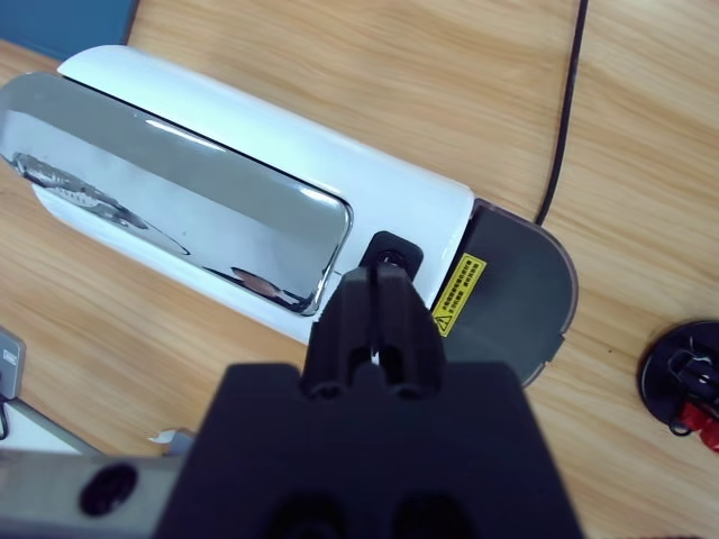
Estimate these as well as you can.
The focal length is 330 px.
Prompt: Ranking the yellow warning label at (458,294) and the small black button at (396,249) by distance from the camera, which comes out farther?
Response: The yellow warning label.

Prompt: Which of the spot at (584,195) and the chrome lever at (169,191) is at the front, depth-wise?
Response: The chrome lever at (169,191).

Prompt: Is the white coffee machine at (371,185) in excess of 200mm from the lens? Yes or no?
Response: No.

Prompt: Tell me how far into the scene the spot at (549,179) sits, measured from the camera. Give it in millimeters.
Response: 308mm.

Prompt: distance camera the spot at (662,234)
Give it in millimeters.
Response: 299mm.

